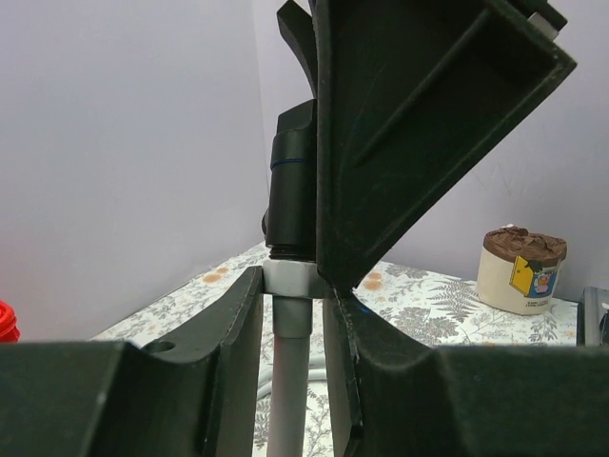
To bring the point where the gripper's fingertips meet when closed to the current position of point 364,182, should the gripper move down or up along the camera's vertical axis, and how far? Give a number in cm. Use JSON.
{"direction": "up", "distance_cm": 3.2}

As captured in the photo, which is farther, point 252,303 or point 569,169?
point 569,169

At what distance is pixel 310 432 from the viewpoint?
0.43m

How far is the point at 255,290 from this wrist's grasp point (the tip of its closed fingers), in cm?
3.6

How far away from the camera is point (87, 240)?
2.170ft

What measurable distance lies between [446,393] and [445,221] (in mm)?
822

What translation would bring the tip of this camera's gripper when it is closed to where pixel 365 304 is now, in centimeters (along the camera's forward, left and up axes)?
(55.6, -13.2, -11.8)

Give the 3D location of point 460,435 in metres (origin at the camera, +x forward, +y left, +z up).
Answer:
(0.030, -0.013, -0.016)

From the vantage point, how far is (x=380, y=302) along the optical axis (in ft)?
2.32

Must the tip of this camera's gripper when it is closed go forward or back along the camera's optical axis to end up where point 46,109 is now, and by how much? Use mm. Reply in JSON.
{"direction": "forward", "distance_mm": 427}

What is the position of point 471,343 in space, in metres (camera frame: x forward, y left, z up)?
(0.580, -0.273, -0.174)

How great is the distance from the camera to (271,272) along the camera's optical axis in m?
0.13

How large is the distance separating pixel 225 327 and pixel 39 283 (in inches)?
26.15

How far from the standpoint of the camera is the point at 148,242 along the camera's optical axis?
0.77m

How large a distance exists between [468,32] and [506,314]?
0.66 metres

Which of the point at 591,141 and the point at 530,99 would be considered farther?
the point at 591,141

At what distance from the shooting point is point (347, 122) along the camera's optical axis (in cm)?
10.9

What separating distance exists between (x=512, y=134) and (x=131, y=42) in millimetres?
708

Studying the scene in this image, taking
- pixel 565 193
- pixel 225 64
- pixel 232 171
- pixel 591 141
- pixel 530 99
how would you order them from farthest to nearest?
1. pixel 232 171
2. pixel 225 64
3. pixel 565 193
4. pixel 591 141
5. pixel 530 99

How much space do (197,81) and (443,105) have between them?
2.602 feet

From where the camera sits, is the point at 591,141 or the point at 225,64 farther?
the point at 225,64

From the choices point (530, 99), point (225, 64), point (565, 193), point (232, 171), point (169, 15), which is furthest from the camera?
point (232, 171)

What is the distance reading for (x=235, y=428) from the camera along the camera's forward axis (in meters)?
0.06

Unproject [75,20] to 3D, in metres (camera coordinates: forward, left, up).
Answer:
(0.587, 0.353, 0.337)

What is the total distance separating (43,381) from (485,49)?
0.12 m

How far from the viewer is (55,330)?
2.094 feet

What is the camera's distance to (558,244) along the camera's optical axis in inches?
24.16
